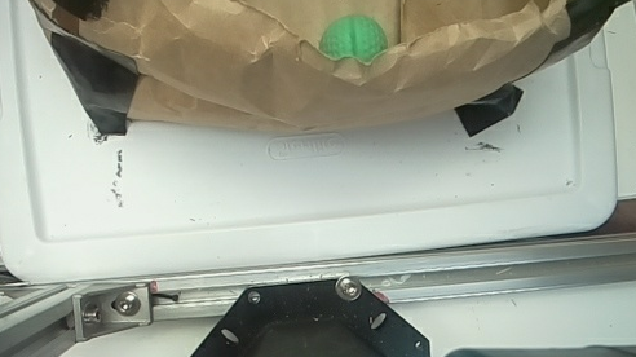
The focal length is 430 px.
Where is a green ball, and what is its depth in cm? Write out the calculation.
Location: (357, 36)
Edges: (323, 34), (387, 42)
Span in pixels = sqrt((387 - 323)^2 + (42 - 34)^2) = 64 px
Real span: about 3.9 cm
Distance = focal length * real span / span in pixels = 430 * 3.9 / 64 = 26.2 cm
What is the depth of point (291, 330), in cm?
25.5
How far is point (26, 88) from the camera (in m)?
0.279
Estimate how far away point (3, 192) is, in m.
0.281
